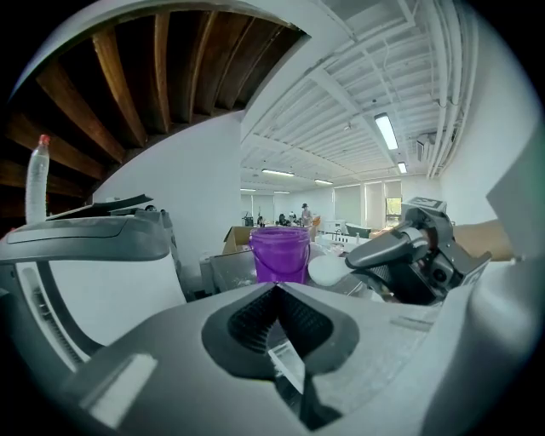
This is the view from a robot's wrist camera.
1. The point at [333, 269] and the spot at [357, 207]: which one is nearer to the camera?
the point at [333, 269]
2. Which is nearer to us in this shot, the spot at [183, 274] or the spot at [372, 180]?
the spot at [183, 274]
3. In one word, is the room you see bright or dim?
Bright
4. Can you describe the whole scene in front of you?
I'm looking through a wide, round fisheye view into a bright white room with exposed pipes and beams on the ceiling, and dark wooden beams at the upper left. A purple bucket stands near the middle, with a cardboard box behind it and grey and black mechanical equipment to the right. A clear bottle with a red cap stands on a grey machine at the left, and a person is visible far in the background.
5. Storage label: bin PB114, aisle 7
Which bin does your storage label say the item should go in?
The label says it should go in bin PB114.
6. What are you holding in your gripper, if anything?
I can't see any object clearly held in my gripper.
